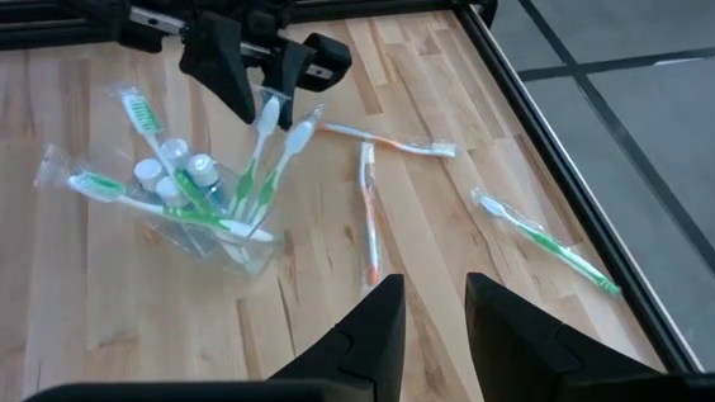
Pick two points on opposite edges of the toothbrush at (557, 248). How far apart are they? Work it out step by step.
True size: about 19.9 cm
Opposite edges: (472, 191), (619, 290)
Size in pixels = sqrt((619 - 472)^2 + (290 - 191)^2) = 177 px
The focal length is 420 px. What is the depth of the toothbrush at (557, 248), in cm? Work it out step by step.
Distance from the camera = focal length * true size / size in pixels = 420 * 19.9 / 177 = 47.2 cm
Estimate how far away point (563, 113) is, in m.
1.82
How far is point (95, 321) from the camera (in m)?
0.38
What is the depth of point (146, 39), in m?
0.32
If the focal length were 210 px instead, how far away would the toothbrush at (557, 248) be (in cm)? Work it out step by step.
Distance from the camera = focal length * true size / size in pixels = 210 * 19.9 / 177 = 23.6 cm
